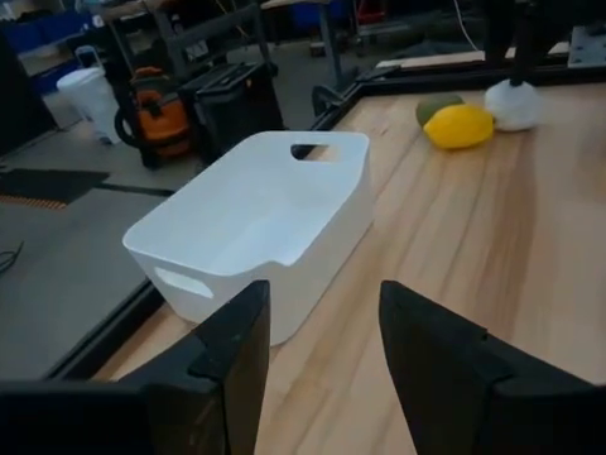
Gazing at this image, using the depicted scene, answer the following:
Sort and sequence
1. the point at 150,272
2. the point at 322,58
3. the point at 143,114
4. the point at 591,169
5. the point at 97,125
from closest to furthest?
1. the point at 150,272
2. the point at 591,169
3. the point at 143,114
4. the point at 97,125
5. the point at 322,58

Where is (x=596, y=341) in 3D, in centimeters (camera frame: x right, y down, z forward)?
(17.3, 6.8, 24.3)

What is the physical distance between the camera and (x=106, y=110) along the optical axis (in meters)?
3.35

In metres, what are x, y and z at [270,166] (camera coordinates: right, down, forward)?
(-0.034, -0.063, 0.422)

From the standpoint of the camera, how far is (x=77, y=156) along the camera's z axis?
137.43 inches

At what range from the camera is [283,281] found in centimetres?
26.9

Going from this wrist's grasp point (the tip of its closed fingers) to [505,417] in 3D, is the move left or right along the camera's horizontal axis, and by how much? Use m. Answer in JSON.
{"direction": "right", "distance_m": 0.020}

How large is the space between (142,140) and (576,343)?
2915mm

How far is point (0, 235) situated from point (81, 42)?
73.81 inches

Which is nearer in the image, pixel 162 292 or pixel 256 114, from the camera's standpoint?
pixel 162 292

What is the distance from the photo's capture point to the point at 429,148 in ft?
1.57

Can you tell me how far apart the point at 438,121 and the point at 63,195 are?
3.01 meters

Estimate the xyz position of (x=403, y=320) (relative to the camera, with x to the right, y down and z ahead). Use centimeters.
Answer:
(2.1, 2.0, 8.8)

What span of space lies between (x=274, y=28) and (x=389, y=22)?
158.2cm

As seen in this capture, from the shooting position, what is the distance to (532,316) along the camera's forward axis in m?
0.27

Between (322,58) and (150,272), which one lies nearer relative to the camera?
(150,272)

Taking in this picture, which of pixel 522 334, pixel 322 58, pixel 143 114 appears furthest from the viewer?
pixel 322 58

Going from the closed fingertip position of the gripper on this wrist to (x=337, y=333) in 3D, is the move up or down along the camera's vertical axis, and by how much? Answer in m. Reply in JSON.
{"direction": "down", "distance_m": 0.055}

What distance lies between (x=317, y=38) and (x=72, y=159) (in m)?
2.70

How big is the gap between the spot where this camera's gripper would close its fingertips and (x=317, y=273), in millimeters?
199

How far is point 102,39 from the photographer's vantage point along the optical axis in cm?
338.7

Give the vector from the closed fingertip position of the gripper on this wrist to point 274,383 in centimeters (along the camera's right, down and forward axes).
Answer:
(-2.7, 8.4, 16.2)

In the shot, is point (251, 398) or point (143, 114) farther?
point (143, 114)

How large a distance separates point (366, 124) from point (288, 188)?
8.30 inches

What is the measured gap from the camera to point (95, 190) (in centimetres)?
278.7

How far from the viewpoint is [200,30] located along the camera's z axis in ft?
10.85

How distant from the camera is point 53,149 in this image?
12.523 feet
